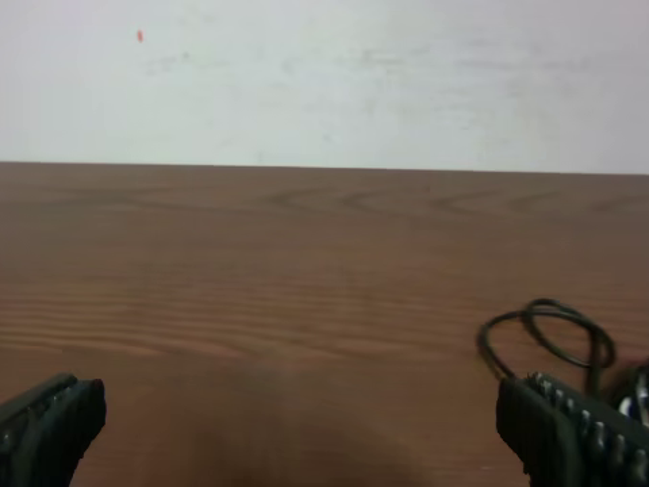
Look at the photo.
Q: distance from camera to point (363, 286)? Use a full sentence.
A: The distance between the lens and point (363, 286) is 39.4 cm.
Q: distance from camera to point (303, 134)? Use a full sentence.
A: The distance between the lens and point (303, 134) is 58.7 cm.
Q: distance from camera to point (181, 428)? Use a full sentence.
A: The distance between the lens and point (181, 428) is 26.6 cm.
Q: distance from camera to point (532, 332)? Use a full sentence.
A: The distance between the lens and point (532, 332) is 35.2 cm.
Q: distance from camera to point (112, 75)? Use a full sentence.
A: The distance between the lens and point (112, 75) is 54.0 cm.
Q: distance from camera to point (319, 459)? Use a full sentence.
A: The distance between the lens and point (319, 459) is 25.4 cm.
